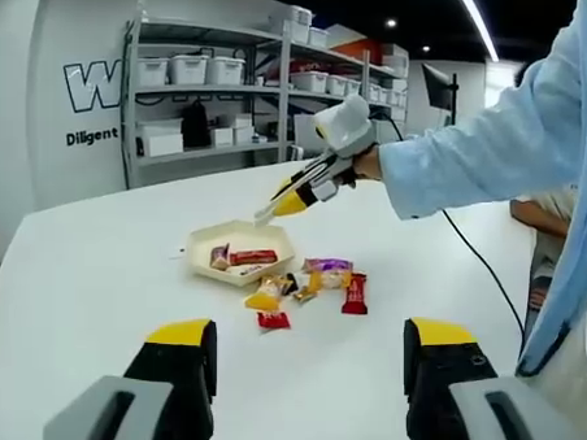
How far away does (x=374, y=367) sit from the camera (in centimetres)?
28.2

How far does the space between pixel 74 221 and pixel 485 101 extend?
6.063 meters

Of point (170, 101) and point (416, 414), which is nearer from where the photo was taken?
point (416, 414)

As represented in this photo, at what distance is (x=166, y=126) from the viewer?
2.050 metres

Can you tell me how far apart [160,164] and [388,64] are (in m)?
4.123

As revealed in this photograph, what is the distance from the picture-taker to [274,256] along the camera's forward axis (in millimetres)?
495

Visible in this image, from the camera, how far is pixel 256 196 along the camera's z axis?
2.902ft

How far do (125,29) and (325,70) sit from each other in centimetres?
282.5

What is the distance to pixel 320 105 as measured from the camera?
368.2 cm

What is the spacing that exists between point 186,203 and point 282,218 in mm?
320

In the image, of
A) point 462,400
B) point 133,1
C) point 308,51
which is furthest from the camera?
point 308,51

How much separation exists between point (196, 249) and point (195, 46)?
2.660 meters

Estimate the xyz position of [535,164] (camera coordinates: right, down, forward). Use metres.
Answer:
(0.310, -0.066, 0.246)

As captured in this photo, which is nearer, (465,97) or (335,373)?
(335,373)

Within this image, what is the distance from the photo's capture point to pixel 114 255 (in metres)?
0.492

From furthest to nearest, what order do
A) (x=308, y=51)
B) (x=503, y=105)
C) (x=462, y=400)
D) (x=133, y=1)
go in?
(x=308, y=51)
(x=133, y=1)
(x=503, y=105)
(x=462, y=400)

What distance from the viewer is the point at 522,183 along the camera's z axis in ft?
0.888

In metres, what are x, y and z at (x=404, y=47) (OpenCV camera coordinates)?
(2.185, -3.429, 4.380)

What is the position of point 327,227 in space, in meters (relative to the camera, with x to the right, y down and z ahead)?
(0.083, 0.019, 0.663)

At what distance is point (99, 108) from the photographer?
188.2 cm

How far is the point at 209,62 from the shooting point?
1.985m

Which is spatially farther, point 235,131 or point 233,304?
point 235,131

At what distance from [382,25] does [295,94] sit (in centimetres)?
288.7
